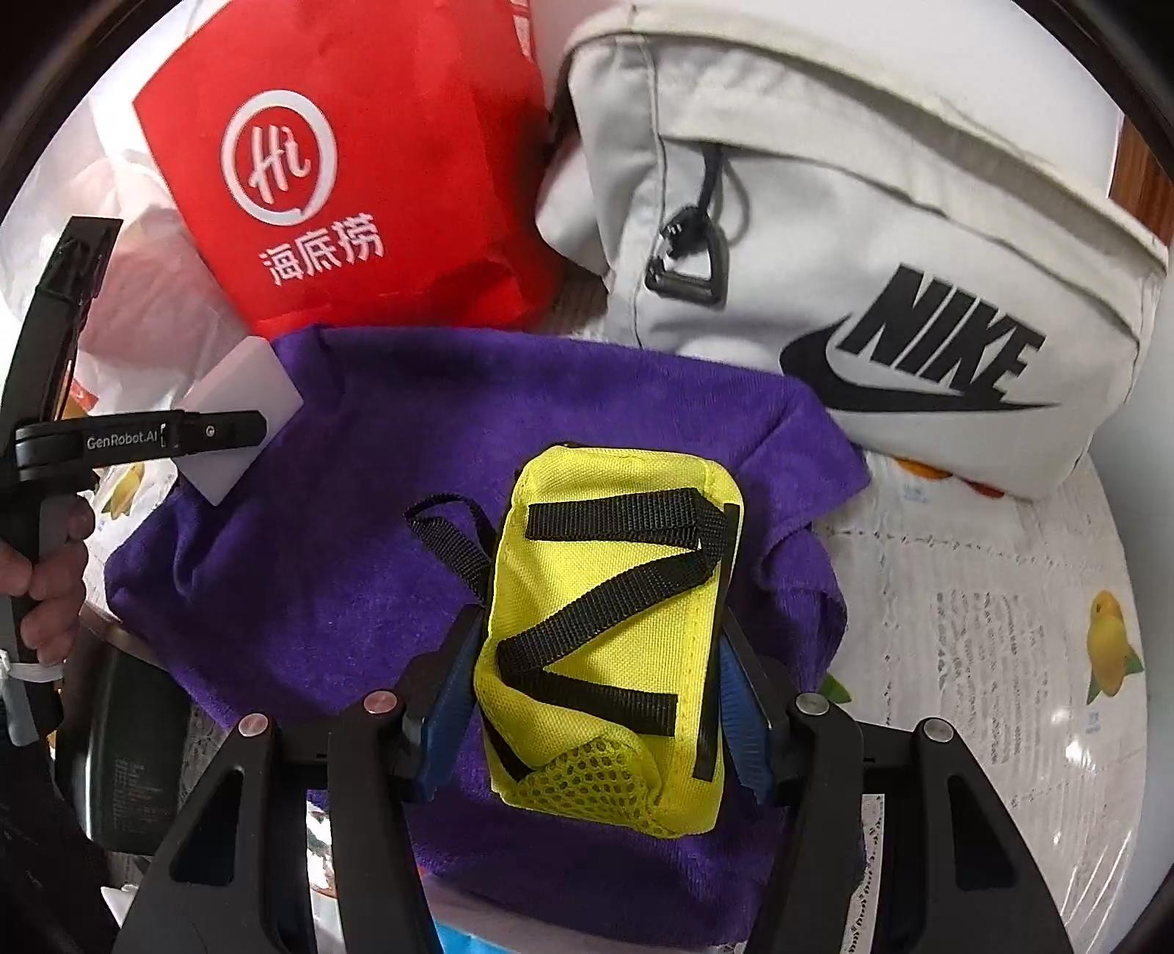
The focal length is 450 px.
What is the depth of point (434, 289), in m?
0.215
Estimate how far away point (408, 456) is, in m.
0.213
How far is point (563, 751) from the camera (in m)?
0.089
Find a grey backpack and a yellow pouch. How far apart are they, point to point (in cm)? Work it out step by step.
Grey backpack: pixel (880, 257), depth ~ 11.9 cm
Yellow pouch: pixel (609, 645), depth ~ 10.5 cm
Difference across the image ~ 15.4 cm
Depth difference = 11.9 - 10.5 = 1.4 cm
Total distance = sqrt(difference across the image**2 + depth difference**2) = sqrt(15.4**2 + 1.4**2) = 15.5 cm
